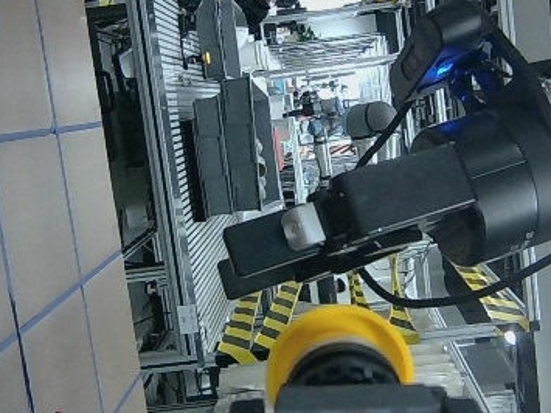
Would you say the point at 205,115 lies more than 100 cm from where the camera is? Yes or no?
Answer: Yes.
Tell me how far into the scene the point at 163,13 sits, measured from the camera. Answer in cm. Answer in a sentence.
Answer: The distance between the lens and the point at 163,13 is 200.3 cm.
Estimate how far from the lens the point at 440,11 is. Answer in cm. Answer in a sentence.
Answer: The camera is separated from the point at 440,11 by 35.9 cm.
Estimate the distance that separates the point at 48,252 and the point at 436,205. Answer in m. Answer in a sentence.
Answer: The point at 48,252 and the point at 436,205 sit about 0.819 m from each other.
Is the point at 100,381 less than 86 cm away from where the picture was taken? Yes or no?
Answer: No.
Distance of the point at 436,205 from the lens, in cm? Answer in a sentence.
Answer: The range from the camera to the point at 436,205 is 30.4 cm.
